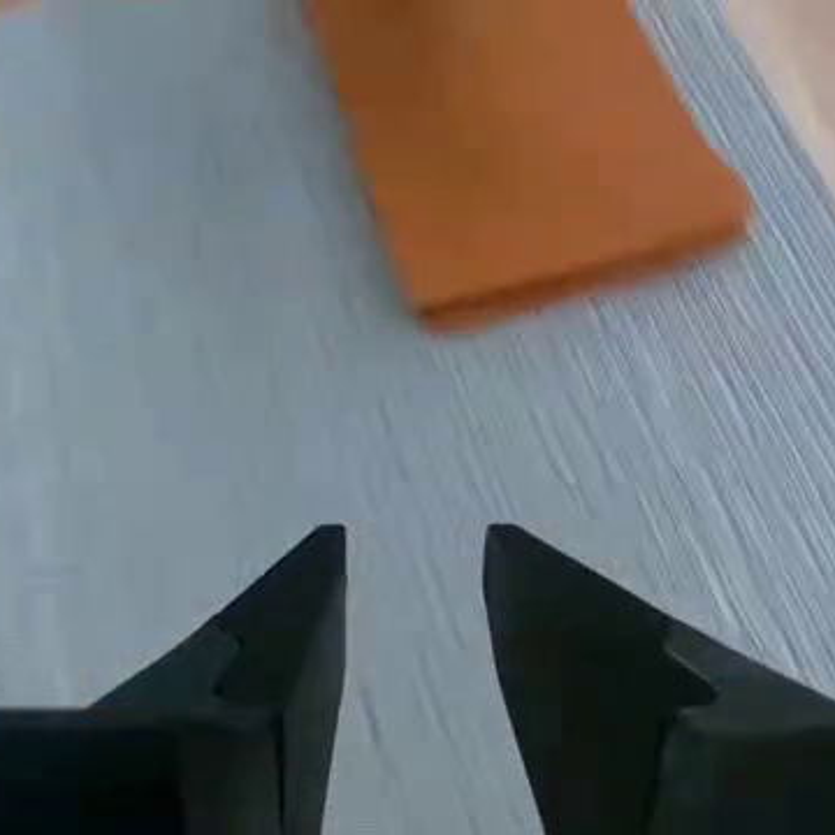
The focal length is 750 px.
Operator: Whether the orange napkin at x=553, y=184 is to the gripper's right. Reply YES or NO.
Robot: YES
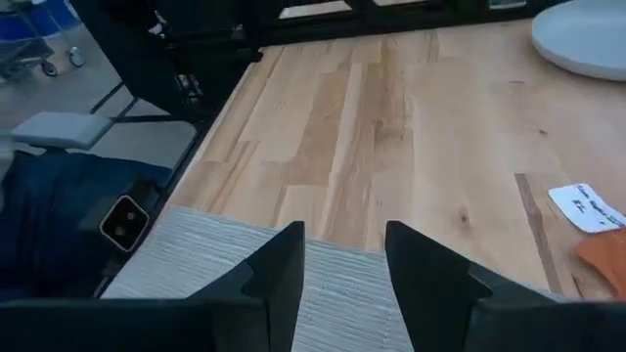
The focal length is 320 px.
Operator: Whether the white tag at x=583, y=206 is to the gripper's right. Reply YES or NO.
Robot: YES
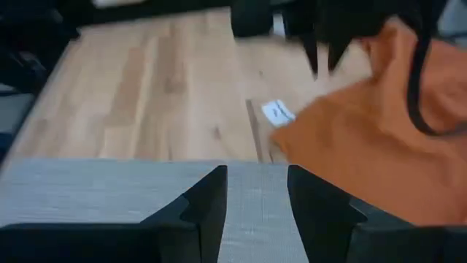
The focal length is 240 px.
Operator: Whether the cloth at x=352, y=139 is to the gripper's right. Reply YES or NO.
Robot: YES
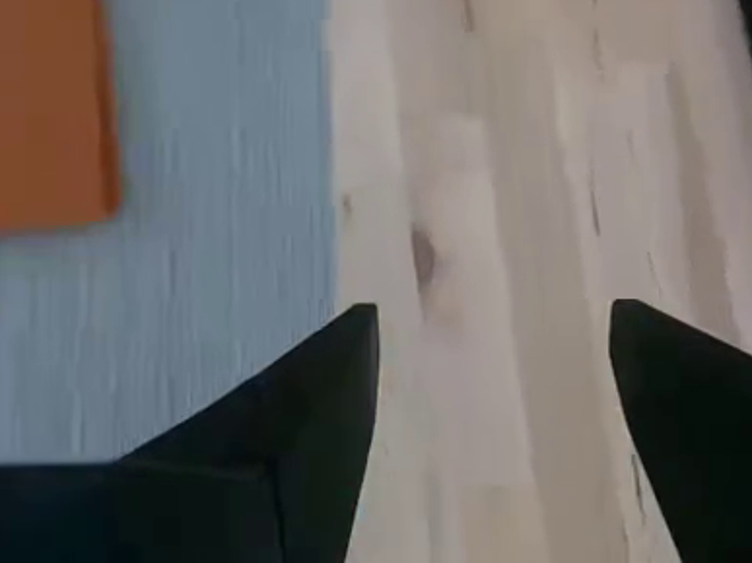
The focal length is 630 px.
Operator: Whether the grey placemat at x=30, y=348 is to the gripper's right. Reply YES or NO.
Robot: NO
